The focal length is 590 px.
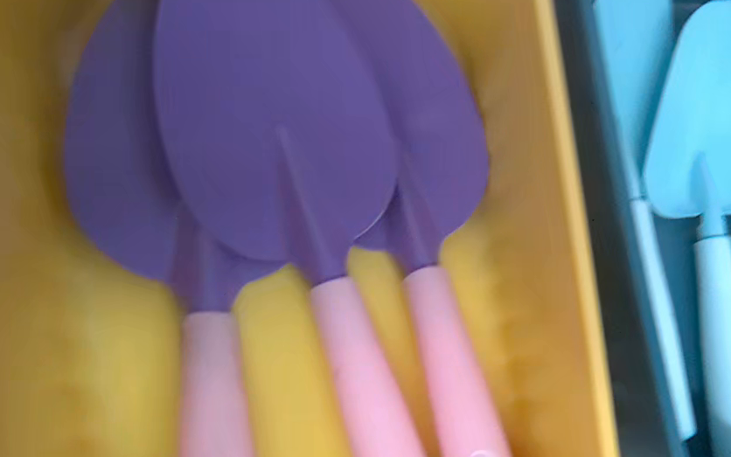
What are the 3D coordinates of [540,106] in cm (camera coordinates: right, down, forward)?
(6.0, -3.9, 20.0)

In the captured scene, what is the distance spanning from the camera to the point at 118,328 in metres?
0.225

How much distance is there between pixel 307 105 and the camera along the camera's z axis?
217mm

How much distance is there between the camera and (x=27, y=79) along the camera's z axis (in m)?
0.221

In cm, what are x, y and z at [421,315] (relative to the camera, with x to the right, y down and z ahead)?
(2.1, 3.1, 22.0)

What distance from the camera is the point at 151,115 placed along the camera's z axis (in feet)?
0.710

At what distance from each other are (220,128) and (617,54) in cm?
16.2

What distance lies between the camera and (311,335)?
0.234 m

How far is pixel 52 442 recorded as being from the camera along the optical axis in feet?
0.636

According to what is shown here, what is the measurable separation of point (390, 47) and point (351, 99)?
0.025 metres

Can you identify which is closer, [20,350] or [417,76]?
[20,350]

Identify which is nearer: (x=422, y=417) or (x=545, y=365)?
(x=545, y=365)

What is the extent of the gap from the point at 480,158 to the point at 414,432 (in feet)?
0.326

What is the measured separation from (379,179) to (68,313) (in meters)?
0.104

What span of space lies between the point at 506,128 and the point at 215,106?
0.096m

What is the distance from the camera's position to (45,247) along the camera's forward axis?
0.699 feet

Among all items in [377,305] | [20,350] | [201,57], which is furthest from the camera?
[377,305]

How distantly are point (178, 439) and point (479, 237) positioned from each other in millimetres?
125

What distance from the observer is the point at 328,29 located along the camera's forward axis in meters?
0.218

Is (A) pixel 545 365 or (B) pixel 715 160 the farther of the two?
(B) pixel 715 160

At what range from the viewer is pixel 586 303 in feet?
0.599

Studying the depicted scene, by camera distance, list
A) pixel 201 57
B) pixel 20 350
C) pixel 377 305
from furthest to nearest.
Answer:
pixel 377 305 > pixel 201 57 > pixel 20 350

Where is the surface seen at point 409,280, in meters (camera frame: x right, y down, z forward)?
(0.018, 0.019, 0.226)
